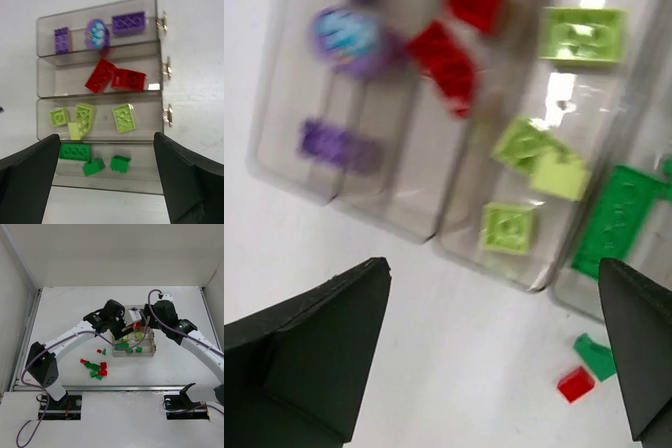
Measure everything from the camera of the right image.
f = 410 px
I need to move sideways to line up with the green brick at (593, 355), and the move is 69 millimetres to the right.
For the fingers to line up with the red brick at (575, 384), the hand should shift 57 millimetres to the right.
The axial distance from the jaws to the green brick at (593, 355) is 30 millimetres.
Measured along the approach axis, the fingertips are short of the red brick at (575, 384) by 17 millimetres.
